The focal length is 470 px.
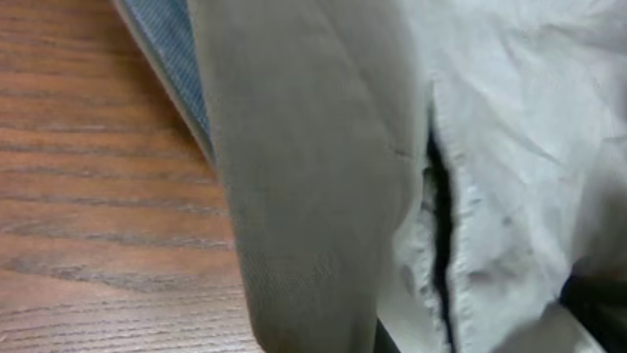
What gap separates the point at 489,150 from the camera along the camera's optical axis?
0.243 metres

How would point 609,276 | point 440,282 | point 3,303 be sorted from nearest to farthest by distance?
point 3,303
point 440,282
point 609,276

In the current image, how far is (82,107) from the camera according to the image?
195mm

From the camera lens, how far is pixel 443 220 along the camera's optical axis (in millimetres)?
238

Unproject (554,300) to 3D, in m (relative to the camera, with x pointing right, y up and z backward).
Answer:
(0.138, -0.071, -0.259)

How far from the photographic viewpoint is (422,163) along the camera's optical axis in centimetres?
23.1

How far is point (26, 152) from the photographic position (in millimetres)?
190

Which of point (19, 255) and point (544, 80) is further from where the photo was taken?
point (544, 80)

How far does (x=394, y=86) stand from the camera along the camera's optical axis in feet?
0.718

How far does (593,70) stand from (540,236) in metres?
0.106

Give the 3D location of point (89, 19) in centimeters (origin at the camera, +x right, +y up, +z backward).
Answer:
(-9.2, 6.5, -19.4)

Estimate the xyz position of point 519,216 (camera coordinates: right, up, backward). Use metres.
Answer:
(0.113, -0.022, -0.249)

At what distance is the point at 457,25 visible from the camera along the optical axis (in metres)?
0.240

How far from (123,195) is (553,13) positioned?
0.815 ft

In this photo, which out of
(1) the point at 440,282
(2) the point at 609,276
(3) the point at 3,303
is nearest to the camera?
(3) the point at 3,303

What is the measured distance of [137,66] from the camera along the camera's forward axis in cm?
20.0

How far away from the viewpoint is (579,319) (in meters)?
0.250

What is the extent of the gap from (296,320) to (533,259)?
0.690 ft

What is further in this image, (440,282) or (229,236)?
(440,282)

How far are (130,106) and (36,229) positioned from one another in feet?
0.203

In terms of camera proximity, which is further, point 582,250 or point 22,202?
point 582,250

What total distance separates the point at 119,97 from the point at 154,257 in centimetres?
7.0
